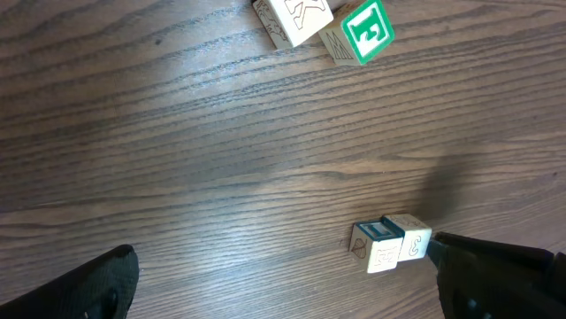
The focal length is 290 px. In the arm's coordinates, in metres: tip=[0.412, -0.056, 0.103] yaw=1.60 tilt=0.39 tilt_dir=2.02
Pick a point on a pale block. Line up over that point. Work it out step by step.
Pale block: at (403, 222)
Where the gripper would land: (224, 163)
Gap right in the image ≈ 0.153 m
Gap up in the image ≈ -0.066 m
Image right, in the arm's axes = (cos(yaw), sin(yaw)) = (cos(1.60), sin(1.60)) = (-0.029, 1.000)
Image up, in the arm's axes = (-sin(yaw), cos(yaw)) = (-1.000, -0.029)
Move = gap right * image right + gap up * image up = 0.153 * (-0.029, 1.000) + (-0.066) * (-1.000, -0.029) = (0.062, 0.155) m
Goal = tip + move = (0.412, -0.056) + (0.062, 0.155) = (0.474, 0.099) m
Length of the move = sqrt(0.062^2 + 0.155^2) = 0.167 m
Lined up already (within 0.02 m)? 0.167 >= 0.02, so no
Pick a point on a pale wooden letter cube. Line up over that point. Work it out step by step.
Pale wooden letter cube: at (376, 242)
Where the gripper would land: (224, 163)
Gap right in the image ≈ 0.111 m
Gap up in the image ≈ -0.068 m
Image right, in the arm's axes = (cos(yaw), sin(yaw)) = (cos(1.60), sin(1.60)) = (-0.029, 1.000)
Image up, in the arm's axes = (-sin(yaw), cos(yaw)) = (-1.000, -0.029)
Move = gap right * image right + gap up * image up = 0.111 * (-0.029, 1.000) + (-0.068) * (-1.000, -0.029) = (0.065, 0.113) m
Goal = tip + move = (0.412, -0.056) + (0.065, 0.113) = (0.477, 0.057) m
Length of the move = sqrt(0.065^2 + 0.113^2) = 0.130 m
Lined up already (within 0.02 m)? 0.130 >= 0.02, so no
